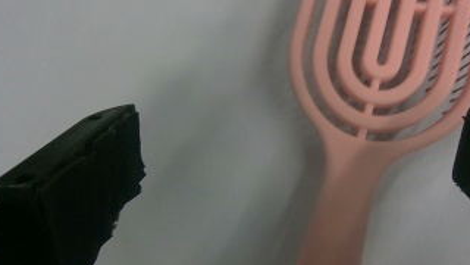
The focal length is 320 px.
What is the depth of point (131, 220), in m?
0.157
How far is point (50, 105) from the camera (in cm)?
17.6
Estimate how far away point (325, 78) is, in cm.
12.1
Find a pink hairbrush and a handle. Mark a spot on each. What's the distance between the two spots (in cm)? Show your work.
Pink hairbrush: pixel (398, 25), depth ≈ 12.0 cm
Handle: pixel (331, 255), depth ≈ 11.5 cm
Difference in the image plane ≈ 8.8 cm
Depth difference = 12.0 - 11.5 = 0.5 cm
Total distance = √(difference in the image plane² + depth difference²) = √(8.8² + 0.5²) = 8.8 cm
